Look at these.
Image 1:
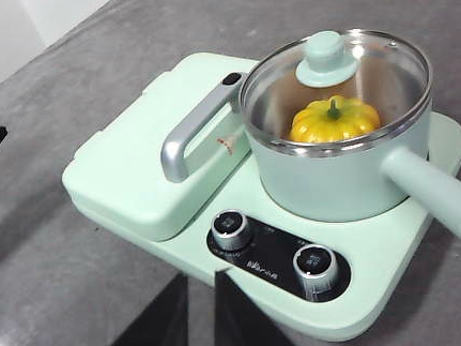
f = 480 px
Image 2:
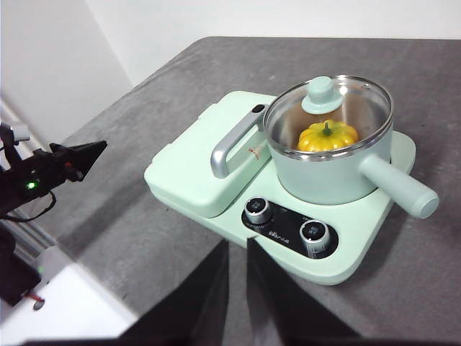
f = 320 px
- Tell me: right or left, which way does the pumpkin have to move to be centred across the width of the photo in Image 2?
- left
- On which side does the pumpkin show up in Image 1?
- right
